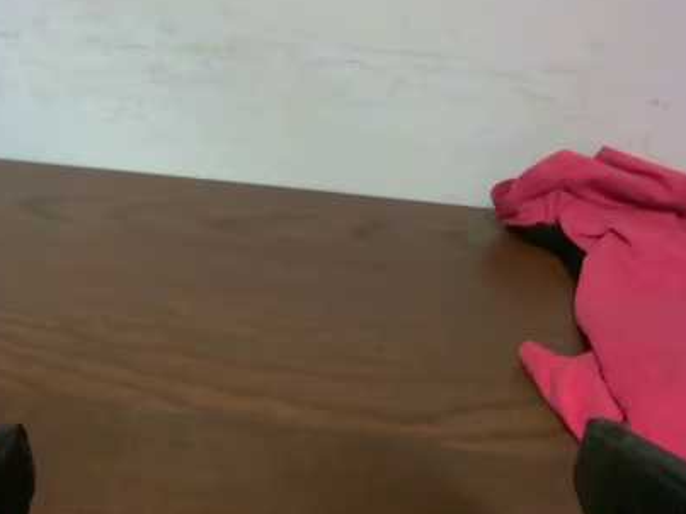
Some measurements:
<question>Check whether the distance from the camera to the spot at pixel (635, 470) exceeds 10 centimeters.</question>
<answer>No.</answer>
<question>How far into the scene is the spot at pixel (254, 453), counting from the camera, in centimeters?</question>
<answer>30.0 centimeters from the camera.</answer>
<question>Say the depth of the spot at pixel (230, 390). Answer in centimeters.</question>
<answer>Around 34.0 centimeters.</answer>
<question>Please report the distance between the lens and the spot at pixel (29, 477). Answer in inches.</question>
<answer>Depth: 3.6 inches.</answer>
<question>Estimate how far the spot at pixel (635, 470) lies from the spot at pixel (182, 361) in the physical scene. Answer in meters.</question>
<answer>My estimate is 0.314 meters.</answer>
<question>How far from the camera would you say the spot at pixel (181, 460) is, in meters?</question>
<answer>0.289 meters, roughly.</answer>
